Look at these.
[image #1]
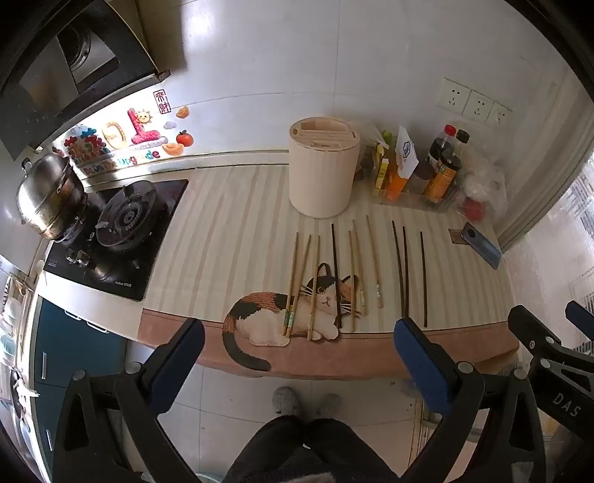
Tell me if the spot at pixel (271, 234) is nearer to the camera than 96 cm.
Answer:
yes
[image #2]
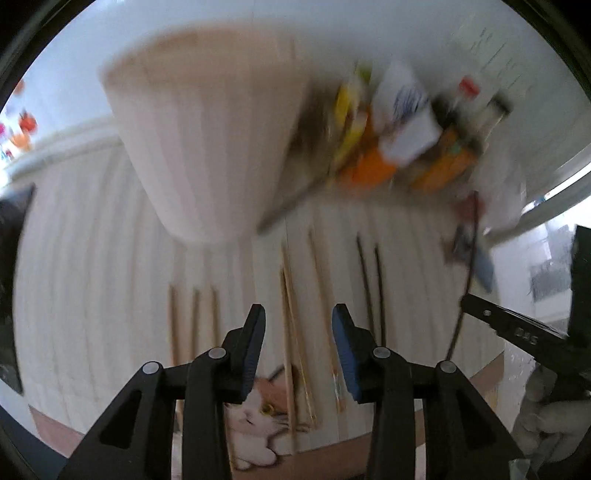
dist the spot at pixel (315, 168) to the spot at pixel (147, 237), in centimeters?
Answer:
24.4
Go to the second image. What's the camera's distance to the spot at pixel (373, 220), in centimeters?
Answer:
28.1
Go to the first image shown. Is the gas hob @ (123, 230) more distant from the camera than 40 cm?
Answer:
yes
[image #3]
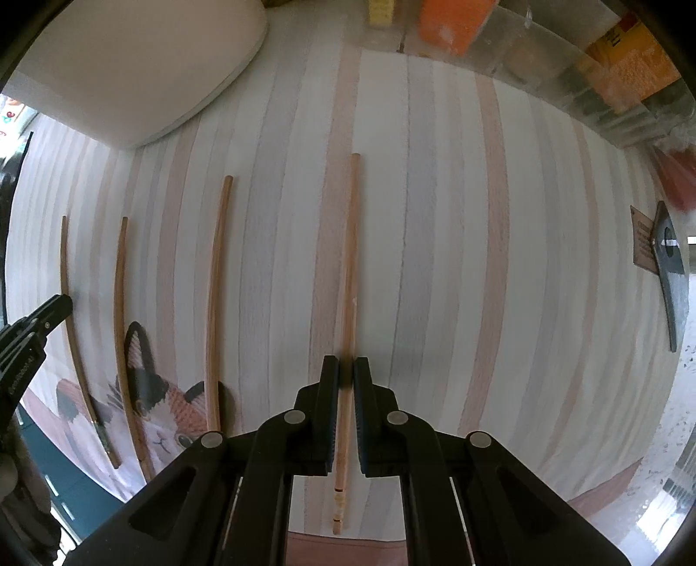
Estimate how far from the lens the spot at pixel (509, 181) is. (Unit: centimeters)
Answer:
11.5
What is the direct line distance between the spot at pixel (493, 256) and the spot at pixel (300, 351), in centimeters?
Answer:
10.4
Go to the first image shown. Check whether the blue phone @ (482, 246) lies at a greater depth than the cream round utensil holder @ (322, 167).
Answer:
yes
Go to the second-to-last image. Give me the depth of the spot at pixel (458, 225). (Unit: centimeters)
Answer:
33.6
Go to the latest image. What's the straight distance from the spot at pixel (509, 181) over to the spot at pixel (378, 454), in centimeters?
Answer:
14.0
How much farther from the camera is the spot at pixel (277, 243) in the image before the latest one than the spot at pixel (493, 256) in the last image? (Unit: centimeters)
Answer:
14.2
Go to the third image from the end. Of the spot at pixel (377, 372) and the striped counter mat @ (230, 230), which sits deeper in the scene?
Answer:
striped counter mat @ (230, 230)
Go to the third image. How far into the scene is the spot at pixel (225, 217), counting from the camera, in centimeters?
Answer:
12.8
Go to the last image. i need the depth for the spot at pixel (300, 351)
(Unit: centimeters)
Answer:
12.0
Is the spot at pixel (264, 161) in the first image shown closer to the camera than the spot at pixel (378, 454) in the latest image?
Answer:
no
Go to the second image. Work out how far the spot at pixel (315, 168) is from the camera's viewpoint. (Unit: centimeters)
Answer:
29.7
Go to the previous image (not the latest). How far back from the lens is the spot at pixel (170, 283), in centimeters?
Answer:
23.9
